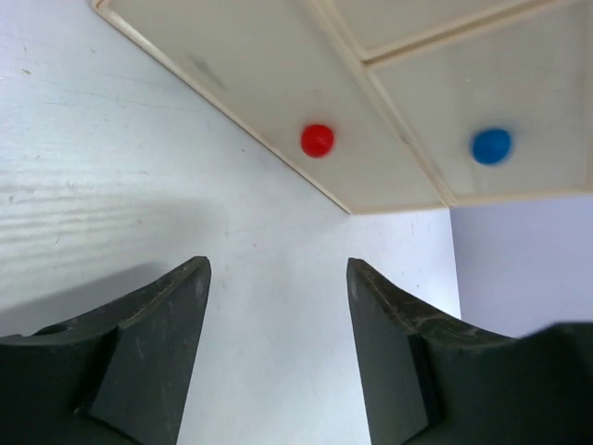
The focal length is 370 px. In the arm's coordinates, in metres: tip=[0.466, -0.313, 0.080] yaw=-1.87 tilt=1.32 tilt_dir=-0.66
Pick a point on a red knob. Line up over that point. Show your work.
Red knob: pixel (317, 139)
Spot straight below the gripper: (192, 274)
Error right in the picture ≈ 0.038 m
Error up in the picture ≈ 0.074 m
Picture right, in the arm's axes = (cos(yaw), sin(yaw)) = (cos(-1.87), sin(-1.87)) = (-0.295, -0.956)
Picture up, in the arm's axes = (-sin(yaw), cos(yaw)) = (0.956, -0.295)
Move = error right × picture right + error up × picture up = 0.038 × (-0.295, -0.956) + 0.074 × (0.956, -0.295) = (0.060, -0.058) m
Target = tip + move = (0.466, -0.313) + (0.060, -0.058) = (0.526, -0.371) m
Length of the move = √(0.060² + (-0.058)²) = 0.083 m
Lined up before moving (within 0.02 m)? 0.083 ≥ 0.02, so no
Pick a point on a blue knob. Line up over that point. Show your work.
Blue knob: pixel (490, 145)
Spot straight below the gripper: (192, 274)
Error right in the picture ≈ 0.075 m
Error up in the picture ≈ 0.063 m
Picture right, in the arm's axes = (cos(yaw), sin(yaw)) = (cos(-1.87), sin(-1.87)) = (-0.295, -0.956)
Picture up, in the arm's axes = (-sin(yaw), cos(yaw)) = (0.956, -0.295)
Move = error right × picture right + error up × picture up = 0.075 × (-0.295, -0.956) + 0.063 × (0.956, -0.295) = (0.038, -0.090) m
Target = tip + move = (0.466, -0.313) + (0.038, -0.090) = (0.504, -0.403) m
Length of the move = √(0.038² + (-0.090)²) = 0.098 m
Lined up before moving (within 0.02 m)? 0.098 ≥ 0.02, so no
